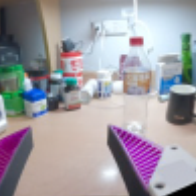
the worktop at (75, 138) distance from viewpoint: 45 cm
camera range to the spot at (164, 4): 83 cm
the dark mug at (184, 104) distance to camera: 47 cm
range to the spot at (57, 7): 76 cm
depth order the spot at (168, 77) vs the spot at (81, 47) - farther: the spot at (81, 47)
